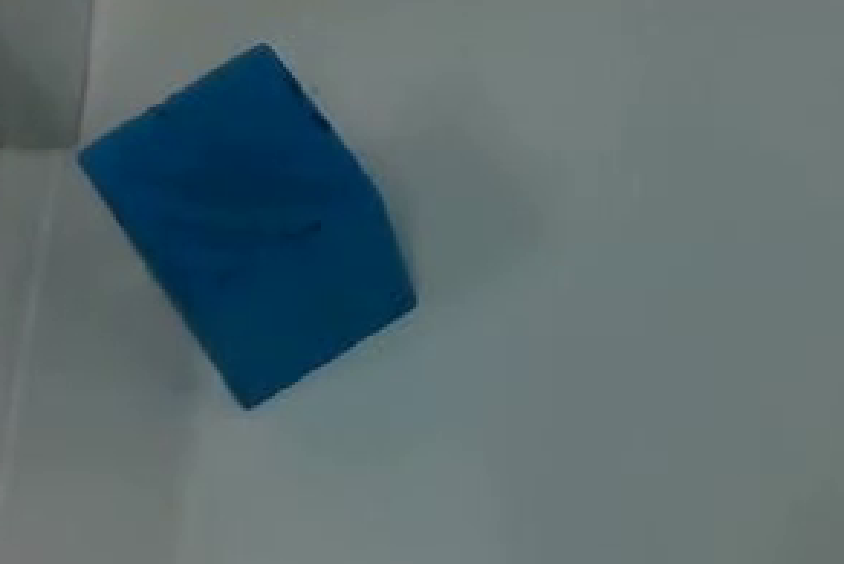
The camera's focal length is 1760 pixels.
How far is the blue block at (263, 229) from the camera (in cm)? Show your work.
Physical size ≈ 6.7 cm
Opposite edges: (174, 95), (342, 348)
Size in the image = √((342 − 174)² + (348 − 95)²) = 304 px
Depth = focal length × physical size ÷ size in the image = 1760 × 6.7 ÷ 304 = 38.8 cm
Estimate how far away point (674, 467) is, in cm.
40.7
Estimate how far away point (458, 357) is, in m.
0.42
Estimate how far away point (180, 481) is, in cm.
41.2
